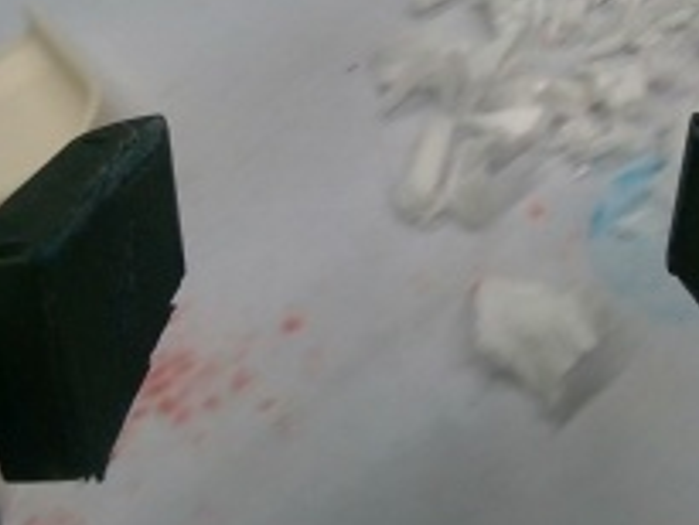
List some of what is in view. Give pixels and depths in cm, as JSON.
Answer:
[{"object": "scraps", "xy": [533, 335], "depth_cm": 17.0}]

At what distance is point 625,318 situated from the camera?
6.61 inches

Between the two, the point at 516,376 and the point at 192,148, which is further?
the point at 192,148

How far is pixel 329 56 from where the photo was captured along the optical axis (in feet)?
0.805

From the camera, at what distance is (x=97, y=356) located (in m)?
0.086

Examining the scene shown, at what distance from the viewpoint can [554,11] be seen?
0.771 feet

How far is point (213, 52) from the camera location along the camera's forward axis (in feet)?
0.843

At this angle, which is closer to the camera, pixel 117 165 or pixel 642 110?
pixel 117 165

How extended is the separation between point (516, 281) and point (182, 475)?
88mm

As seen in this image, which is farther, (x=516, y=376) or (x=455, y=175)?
(x=455, y=175)

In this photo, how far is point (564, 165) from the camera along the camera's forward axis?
19.8cm

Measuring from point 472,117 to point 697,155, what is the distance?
0.355 feet

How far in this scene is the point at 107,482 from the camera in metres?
0.168

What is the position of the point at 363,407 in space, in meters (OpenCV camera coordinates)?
(0.003, 0.032, 0.167)

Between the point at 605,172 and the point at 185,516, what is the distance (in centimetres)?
13.3

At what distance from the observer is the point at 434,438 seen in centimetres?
16.0

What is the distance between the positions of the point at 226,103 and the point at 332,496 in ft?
0.438

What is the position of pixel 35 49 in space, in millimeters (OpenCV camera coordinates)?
(-111, -76, 264)
